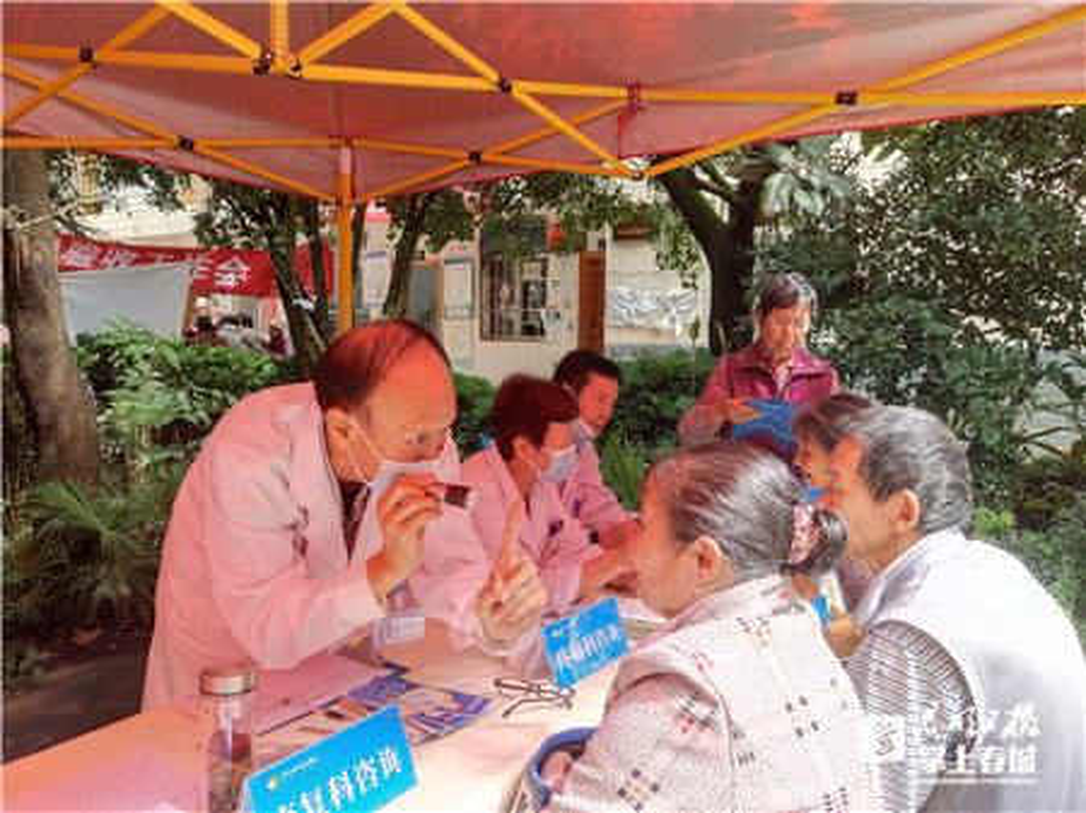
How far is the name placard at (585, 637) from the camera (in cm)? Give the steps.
Endpoints: (547, 661), (624, 626)
Real size: about 14.4 cm
Size in pixels = sqrt((624 - 547)^2 + (661 - 626)^2) = 85 px
Focal length: about 940 px
Distance = focal length * real size / size in pixels = 940 * 14.4 / 85 = 159.2 cm
